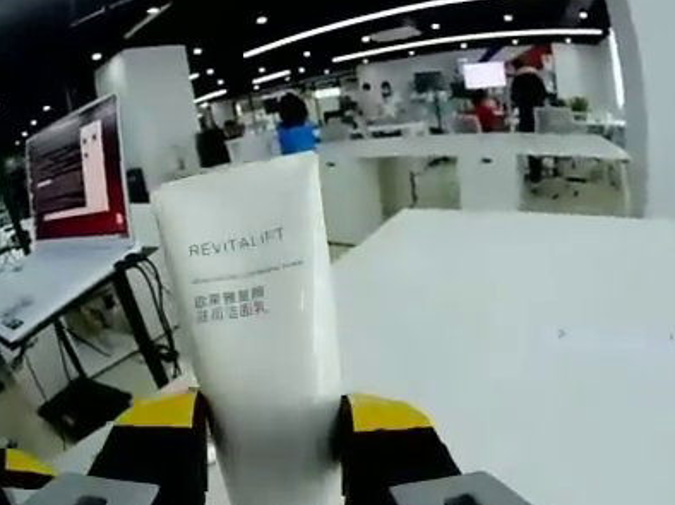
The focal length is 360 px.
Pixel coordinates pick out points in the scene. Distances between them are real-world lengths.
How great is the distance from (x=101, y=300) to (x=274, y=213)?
2.257 meters

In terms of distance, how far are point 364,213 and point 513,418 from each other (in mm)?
2573

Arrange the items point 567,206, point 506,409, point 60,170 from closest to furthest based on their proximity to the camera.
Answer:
point 506,409
point 60,170
point 567,206

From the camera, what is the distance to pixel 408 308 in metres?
0.592

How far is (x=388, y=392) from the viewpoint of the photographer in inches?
16.42

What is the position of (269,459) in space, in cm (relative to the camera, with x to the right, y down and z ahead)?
(-1.9, 6.6, 9.9)

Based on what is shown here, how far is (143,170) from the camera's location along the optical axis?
3975 mm

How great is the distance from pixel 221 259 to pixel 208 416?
5.0cm

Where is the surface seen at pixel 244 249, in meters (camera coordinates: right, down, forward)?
(-0.024, -0.001, 0.093)

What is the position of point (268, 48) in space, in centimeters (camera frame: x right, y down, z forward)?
(-95.1, -309.4, 479.9)

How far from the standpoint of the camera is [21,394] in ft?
4.368

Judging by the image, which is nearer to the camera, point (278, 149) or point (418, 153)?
point (418, 153)

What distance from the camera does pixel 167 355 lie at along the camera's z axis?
5.622 ft

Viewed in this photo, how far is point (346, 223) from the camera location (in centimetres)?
291.4

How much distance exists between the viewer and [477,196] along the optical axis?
7.155ft

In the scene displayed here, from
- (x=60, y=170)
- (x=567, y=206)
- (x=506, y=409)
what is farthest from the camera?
(x=567, y=206)

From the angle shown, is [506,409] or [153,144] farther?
[153,144]

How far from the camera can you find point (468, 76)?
4.217 meters

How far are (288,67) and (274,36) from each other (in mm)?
554

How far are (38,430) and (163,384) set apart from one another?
1.180 metres

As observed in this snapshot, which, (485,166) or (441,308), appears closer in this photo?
(441,308)

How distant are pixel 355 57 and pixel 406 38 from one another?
0.922 meters

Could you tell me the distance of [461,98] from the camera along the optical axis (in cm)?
496.3
